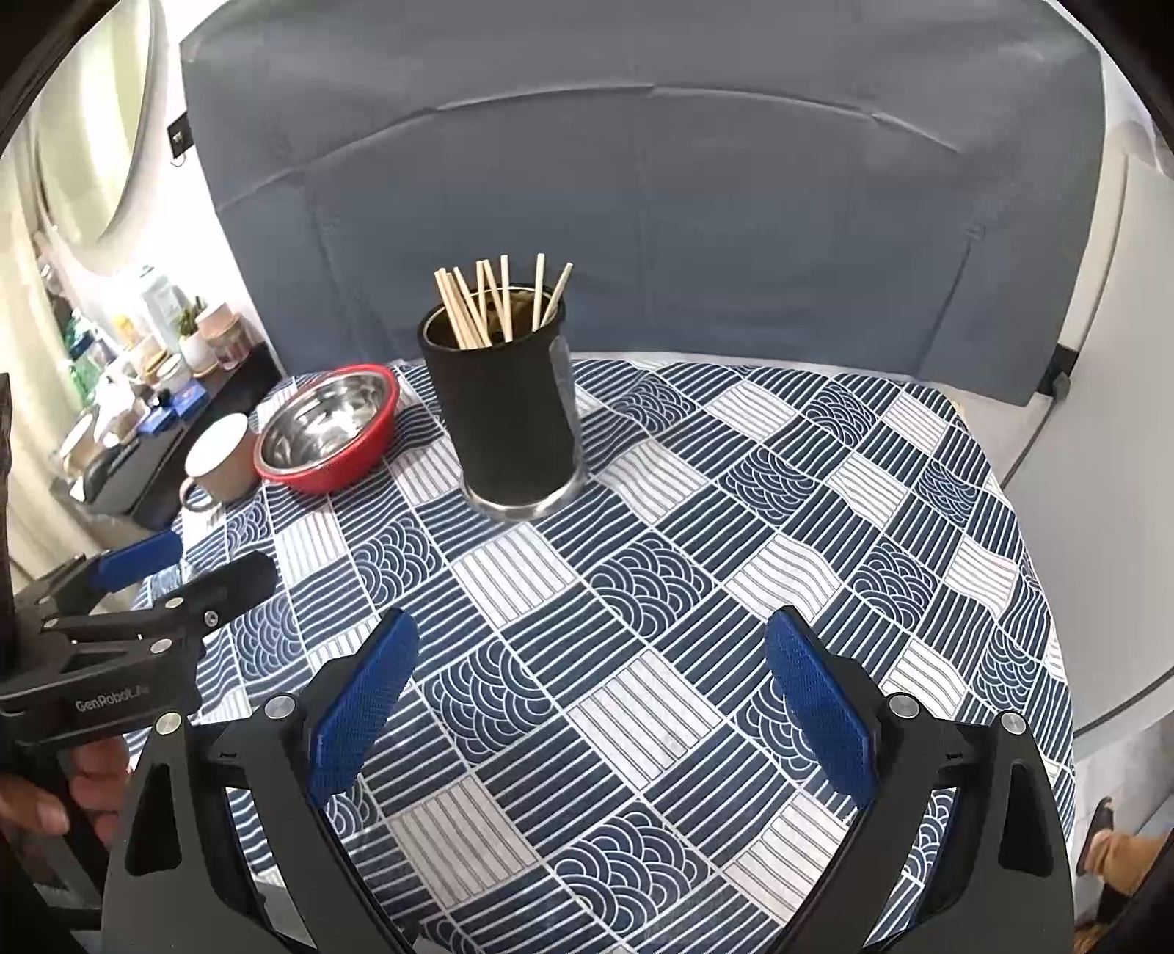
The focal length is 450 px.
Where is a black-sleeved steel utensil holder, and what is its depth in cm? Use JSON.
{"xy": [507, 398], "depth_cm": 29.8}
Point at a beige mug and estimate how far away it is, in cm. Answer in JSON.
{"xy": [218, 461], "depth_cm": 37.7}
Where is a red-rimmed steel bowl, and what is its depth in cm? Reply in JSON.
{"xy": [328, 435], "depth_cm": 46.3}
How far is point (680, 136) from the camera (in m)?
0.319
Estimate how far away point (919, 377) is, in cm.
46.3
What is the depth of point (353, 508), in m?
0.408
